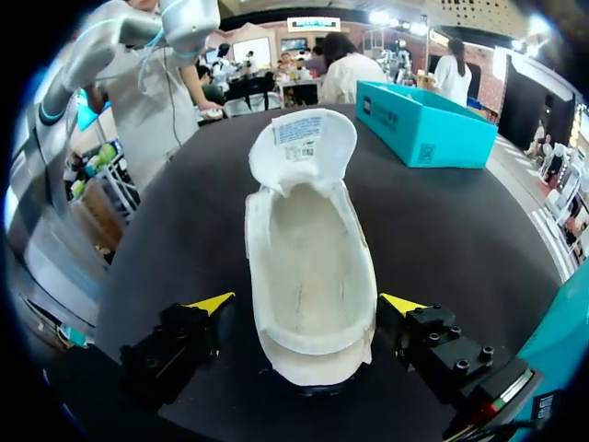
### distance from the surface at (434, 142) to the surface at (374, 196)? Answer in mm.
200

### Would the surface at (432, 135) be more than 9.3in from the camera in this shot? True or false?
True.

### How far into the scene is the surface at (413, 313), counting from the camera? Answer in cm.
7.2

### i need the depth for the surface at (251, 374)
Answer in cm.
14.6

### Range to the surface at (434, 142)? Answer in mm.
311

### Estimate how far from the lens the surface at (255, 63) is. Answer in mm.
2307

